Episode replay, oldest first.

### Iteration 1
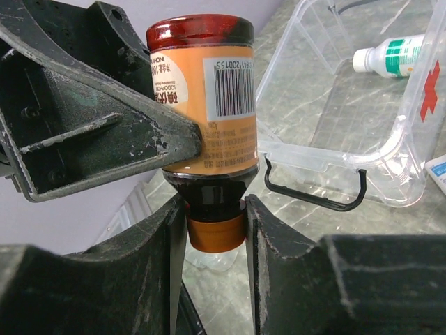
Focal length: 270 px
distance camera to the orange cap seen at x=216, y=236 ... 123 millimetres
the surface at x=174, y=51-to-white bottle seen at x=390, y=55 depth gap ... 213 millimetres
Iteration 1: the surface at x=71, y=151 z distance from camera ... 125 millimetres

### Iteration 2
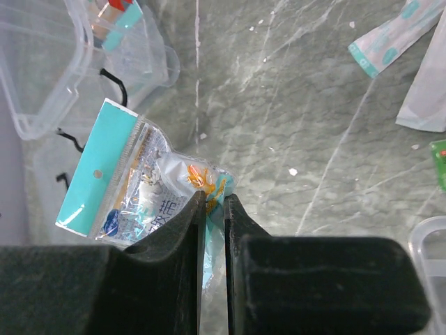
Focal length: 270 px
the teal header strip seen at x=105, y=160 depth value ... 147 millimetres
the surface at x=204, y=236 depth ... 129 millimetres
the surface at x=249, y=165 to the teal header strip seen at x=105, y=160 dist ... 161 millimetres

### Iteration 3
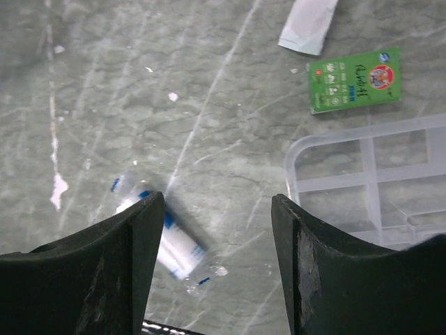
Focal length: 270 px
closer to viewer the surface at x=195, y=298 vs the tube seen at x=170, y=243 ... the tube seen at x=170, y=243
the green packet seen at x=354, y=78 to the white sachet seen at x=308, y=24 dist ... 50 millimetres
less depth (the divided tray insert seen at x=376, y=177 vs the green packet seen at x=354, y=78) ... the green packet

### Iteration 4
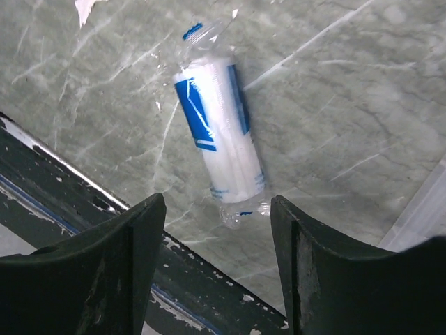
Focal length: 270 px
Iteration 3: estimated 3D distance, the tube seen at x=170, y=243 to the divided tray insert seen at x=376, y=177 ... 170 millimetres

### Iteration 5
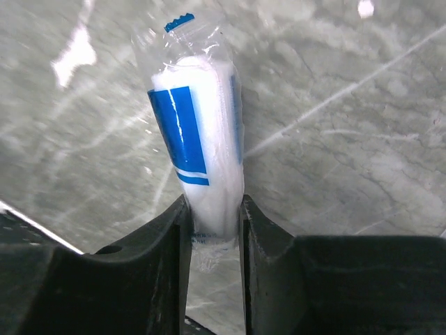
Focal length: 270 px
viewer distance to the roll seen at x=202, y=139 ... 109 millimetres
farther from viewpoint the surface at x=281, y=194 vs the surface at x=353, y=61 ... the surface at x=281, y=194
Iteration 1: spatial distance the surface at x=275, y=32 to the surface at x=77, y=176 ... 543 millimetres
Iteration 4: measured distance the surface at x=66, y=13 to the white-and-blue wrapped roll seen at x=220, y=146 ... 135 millimetres
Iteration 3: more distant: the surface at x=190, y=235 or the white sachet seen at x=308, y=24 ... the surface at x=190, y=235
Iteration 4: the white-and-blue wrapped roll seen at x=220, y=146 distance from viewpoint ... 149 millimetres
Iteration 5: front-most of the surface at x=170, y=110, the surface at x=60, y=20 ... the surface at x=170, y=110
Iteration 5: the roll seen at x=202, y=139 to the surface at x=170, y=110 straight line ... 16 millimetres
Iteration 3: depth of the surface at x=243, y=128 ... 220 millimetres
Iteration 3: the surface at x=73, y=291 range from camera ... 64 millimetres
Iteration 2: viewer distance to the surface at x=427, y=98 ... 189 millimetres
